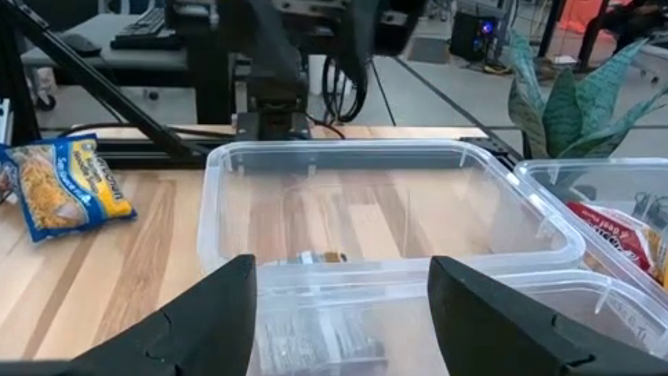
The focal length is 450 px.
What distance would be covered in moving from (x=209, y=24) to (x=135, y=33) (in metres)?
1.024

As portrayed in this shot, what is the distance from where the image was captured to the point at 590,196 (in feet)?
1.450

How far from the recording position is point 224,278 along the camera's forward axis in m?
0.088

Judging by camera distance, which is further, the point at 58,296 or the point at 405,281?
the point at 58,296

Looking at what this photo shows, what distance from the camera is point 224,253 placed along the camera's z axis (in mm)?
282

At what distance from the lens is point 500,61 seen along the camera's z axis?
5086mm

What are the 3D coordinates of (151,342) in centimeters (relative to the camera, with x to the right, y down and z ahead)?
(-2.6, 2.2, 6.1)

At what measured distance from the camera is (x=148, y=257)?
1.613ft

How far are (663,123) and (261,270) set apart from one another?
4308 mm

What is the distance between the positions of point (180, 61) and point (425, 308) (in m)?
1.016

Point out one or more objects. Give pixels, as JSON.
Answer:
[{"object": "dropped packet", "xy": [318, 337]}]

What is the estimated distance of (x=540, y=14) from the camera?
201.46 inches

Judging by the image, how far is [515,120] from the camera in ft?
1.611

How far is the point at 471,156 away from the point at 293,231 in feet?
0.742

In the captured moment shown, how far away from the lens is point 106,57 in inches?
42.97

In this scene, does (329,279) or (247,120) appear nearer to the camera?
(329,279)

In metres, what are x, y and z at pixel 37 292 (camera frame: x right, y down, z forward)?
(-0.303, 0.106, 0.428)

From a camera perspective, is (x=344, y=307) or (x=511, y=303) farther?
(x=344, y=307)
